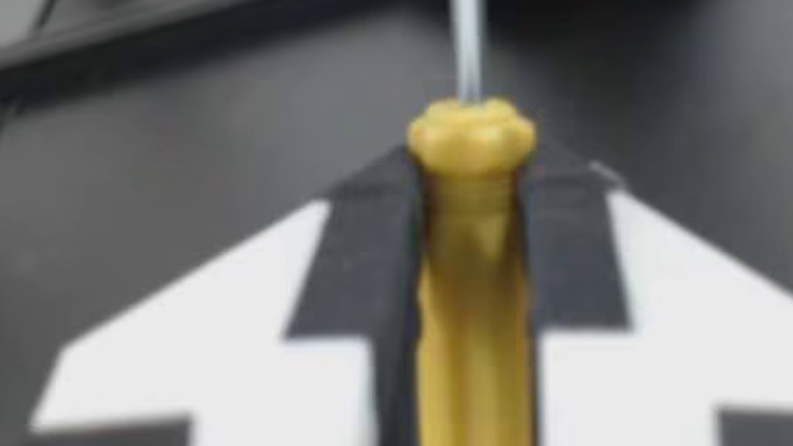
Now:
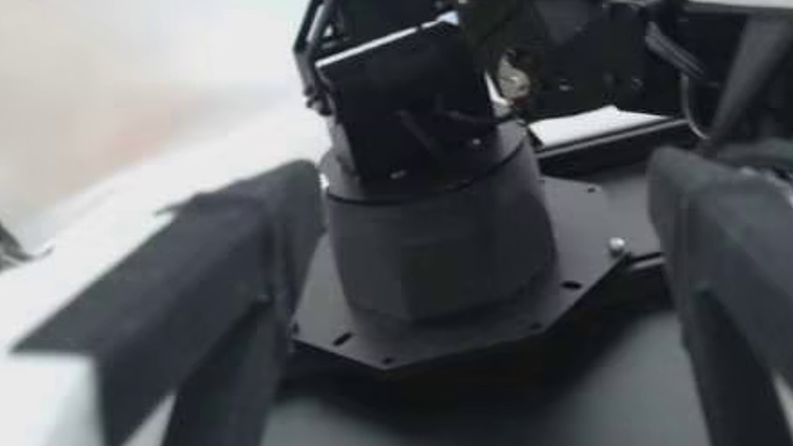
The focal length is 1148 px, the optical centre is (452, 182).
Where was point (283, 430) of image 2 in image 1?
[376, 45]
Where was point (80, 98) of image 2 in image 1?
out of view
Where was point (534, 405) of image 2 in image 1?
[672, 1]
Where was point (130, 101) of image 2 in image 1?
out of view
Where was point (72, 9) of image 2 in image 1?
out of view
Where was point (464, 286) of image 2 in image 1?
out of view
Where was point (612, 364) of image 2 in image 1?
out of view
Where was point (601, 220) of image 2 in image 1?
out of view
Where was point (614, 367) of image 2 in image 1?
out of view
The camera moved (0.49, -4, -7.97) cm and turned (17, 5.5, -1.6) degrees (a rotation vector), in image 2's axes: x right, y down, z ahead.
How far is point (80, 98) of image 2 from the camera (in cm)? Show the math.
Same point in image 1: out of view, so can't triangulate
Depth ≈ 81.5 cm
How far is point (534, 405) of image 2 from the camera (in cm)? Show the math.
Same point in image 1: (672, 1)
Lens distortion: small
With the camera's turn undone = (672, 1) rotated by (-17, -5.5, 1.6) degrees = (559, 349)
Parallax in y = 349 − 405 = -56 px
Pixels from centre = 349 − 182 = 167 px
Depth = (focal length × move down − pixels from centre × move ahead) / parallax = (1148 × (-4) − 167 × (-7.97)) / (-56) = (-4592 − (-1330.99)) / (-56) = -3261.01 / (-56) = 58.2 cm
